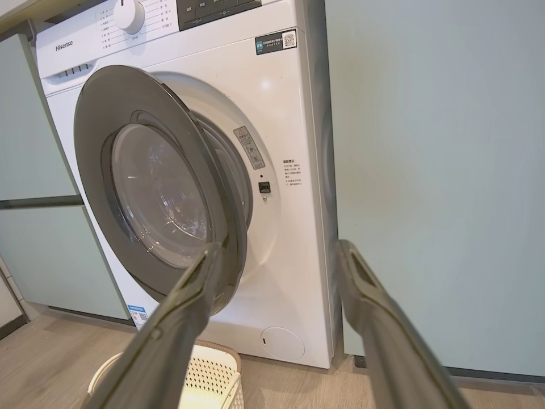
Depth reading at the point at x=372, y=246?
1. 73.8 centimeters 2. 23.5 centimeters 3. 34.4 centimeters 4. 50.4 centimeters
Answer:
4
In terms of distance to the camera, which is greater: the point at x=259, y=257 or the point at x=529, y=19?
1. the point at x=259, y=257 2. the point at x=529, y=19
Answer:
1
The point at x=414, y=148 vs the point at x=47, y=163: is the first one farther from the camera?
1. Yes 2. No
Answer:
2
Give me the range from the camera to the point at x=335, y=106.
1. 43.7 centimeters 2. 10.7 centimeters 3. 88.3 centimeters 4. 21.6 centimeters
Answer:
1
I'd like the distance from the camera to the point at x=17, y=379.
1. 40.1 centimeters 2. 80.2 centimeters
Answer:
2
